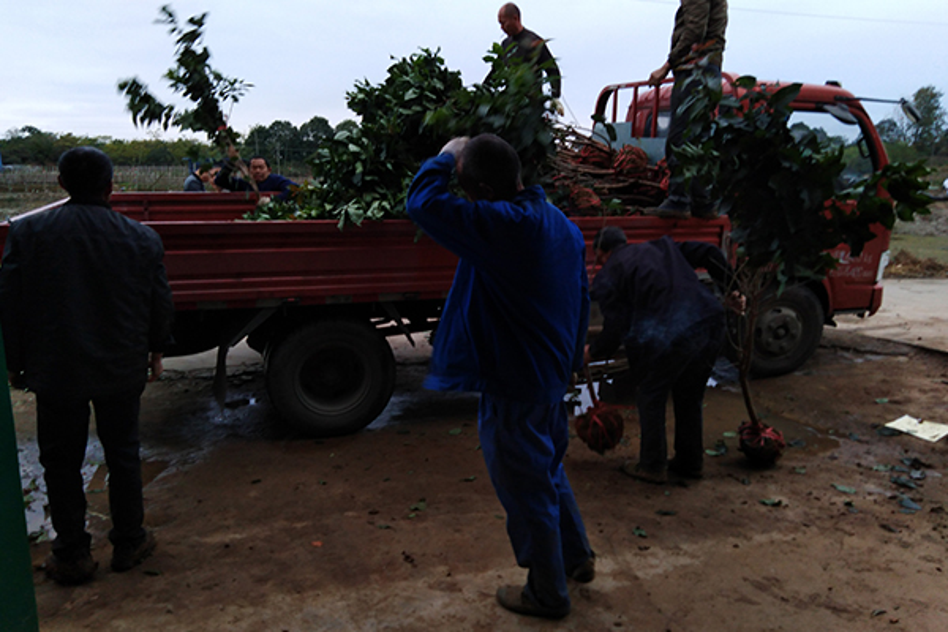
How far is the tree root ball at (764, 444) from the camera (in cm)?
451.6
